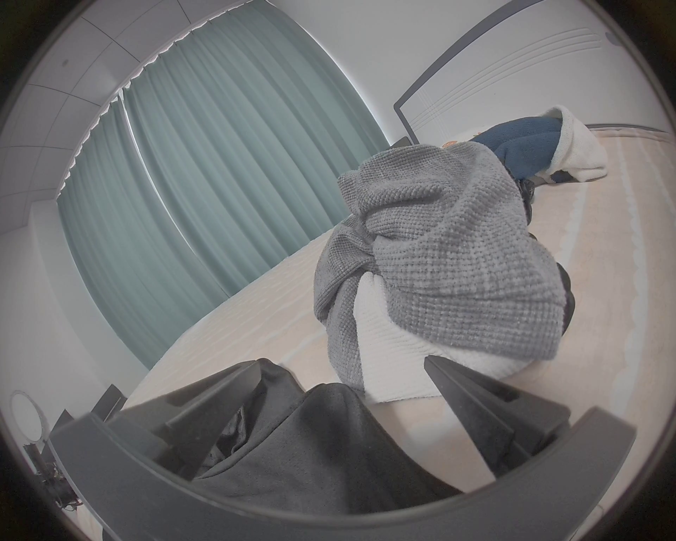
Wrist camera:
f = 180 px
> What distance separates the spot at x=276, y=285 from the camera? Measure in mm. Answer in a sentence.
The distance between the lens and the spot at x=276, y=285 is 549 millimetres.
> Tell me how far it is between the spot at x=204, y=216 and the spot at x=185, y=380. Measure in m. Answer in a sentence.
A straight line from the spot at x=204, y=216 to the spot at x=185, y=380 would be 1.244 metres long.
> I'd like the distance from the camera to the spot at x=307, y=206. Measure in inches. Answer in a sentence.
In this image, the depth of the spot at x=307, y=206 is roughly 50.4 inches.
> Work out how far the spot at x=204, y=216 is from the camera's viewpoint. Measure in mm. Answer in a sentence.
From the lens, the spot at x=204, y=216 is about 1143 millimetres away.
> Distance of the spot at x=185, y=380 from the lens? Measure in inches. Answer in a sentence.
The range from the camera to the spot at x=185, y=380 is 11.8 inches.
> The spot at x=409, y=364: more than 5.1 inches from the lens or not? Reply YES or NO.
NO
